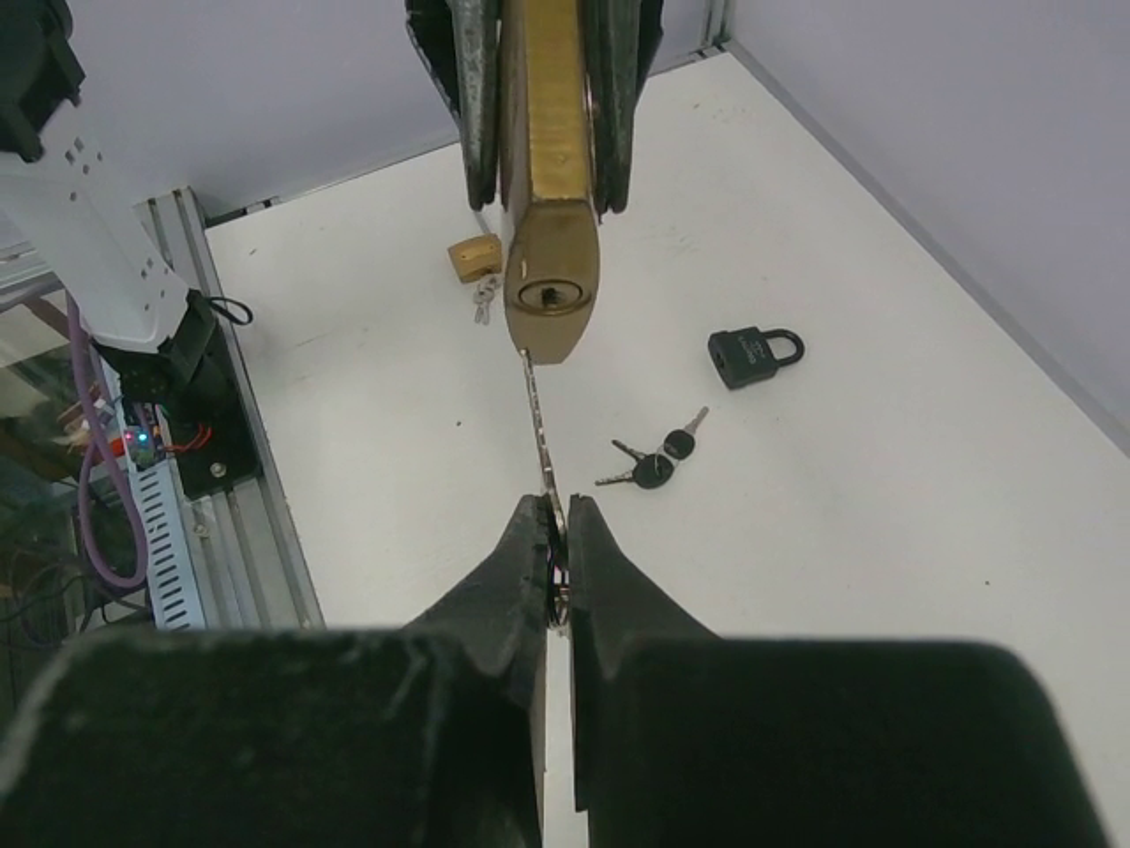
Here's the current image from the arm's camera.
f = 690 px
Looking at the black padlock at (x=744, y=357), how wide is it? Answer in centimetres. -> ~5.3 centimetres.
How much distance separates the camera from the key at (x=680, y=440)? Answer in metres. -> ~0.628 metres.
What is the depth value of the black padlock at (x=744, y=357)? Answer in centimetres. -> ~64.7 centimetres.
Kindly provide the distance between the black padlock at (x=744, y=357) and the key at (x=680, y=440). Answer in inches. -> ~4.0 inches.
